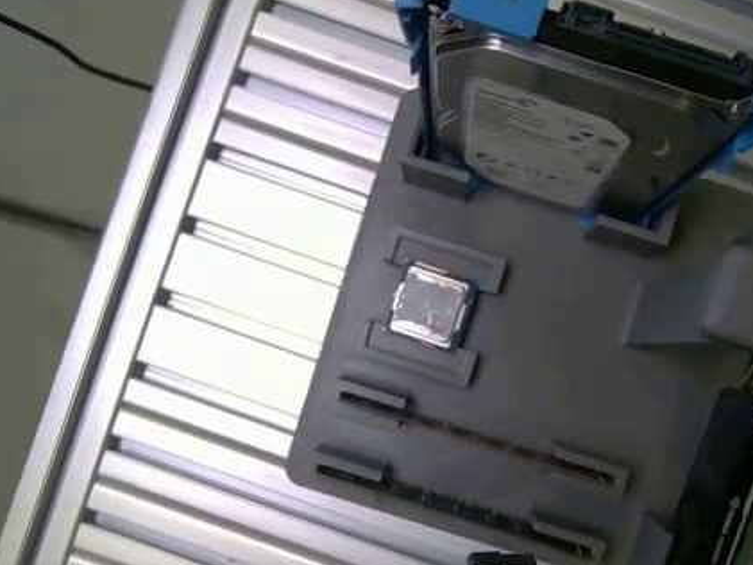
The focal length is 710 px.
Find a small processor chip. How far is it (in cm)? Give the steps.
Position in the image: (433, 301)
Opposite edges: (396, 295), (466, 318)
Apparent size = sqrt((466 - 396)^2 + (318 - 295)^2) = 74 px
Physical size ≈ 3.5 cm
Depth = focal length * physical size / apparent size = 710 * 3.5 / 74 = 33.6 cm
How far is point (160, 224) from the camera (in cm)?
35.6
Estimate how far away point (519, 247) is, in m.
0.349
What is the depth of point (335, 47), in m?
0.356
